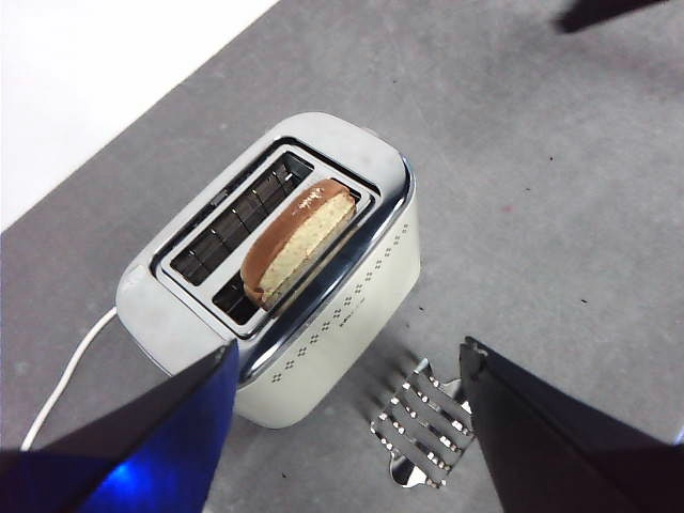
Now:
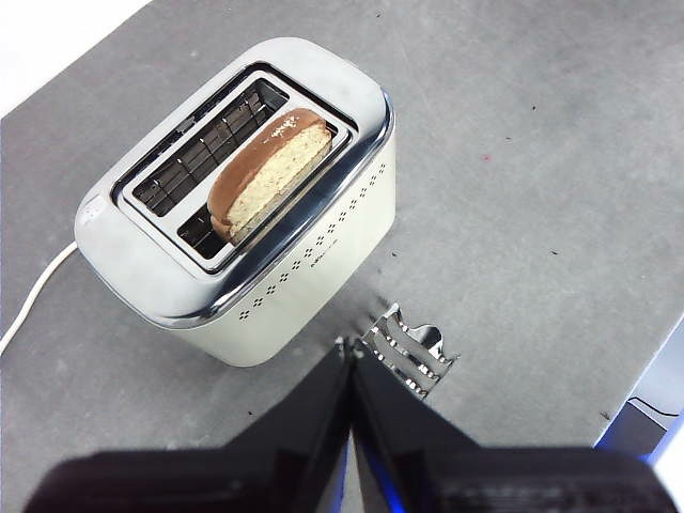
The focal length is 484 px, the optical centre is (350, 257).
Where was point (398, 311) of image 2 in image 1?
[428, 366]
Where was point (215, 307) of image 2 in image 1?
[249, 371]
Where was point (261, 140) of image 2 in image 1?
[289, 212]
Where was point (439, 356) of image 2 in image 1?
[473, 411]
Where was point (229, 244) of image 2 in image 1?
[261, 309]
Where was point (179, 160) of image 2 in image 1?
[213, 231]
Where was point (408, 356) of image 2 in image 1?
[442, 412]
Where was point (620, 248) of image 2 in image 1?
[651, 294]
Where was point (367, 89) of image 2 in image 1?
[387, 156]
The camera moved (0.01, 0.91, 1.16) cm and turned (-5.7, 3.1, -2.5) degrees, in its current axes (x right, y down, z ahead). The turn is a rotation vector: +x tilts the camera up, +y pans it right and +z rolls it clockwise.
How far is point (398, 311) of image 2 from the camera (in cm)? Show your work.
Same point in image 1: (428, 366)
Lens distortion: small
Corrected for the turn = (428, 366) rotated by (5.7, -3.1, 2.5) degrees = (397, 318)
Parallax in y = 318 − 311 = 7 px, too small to triangulate
Depth ≈ 47.9 cm
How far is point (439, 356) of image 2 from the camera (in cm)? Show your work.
Same point in image 1: (473, 411)
Lens distortion: small
Corrected for the turn = (473, 411) rotated by (5.7, -3.1, 2.5) degrees = (437, 362)
Parallax in y = 362 − 356 = 6 px, too small to triangulate
Depth ≈ 47.3 cm
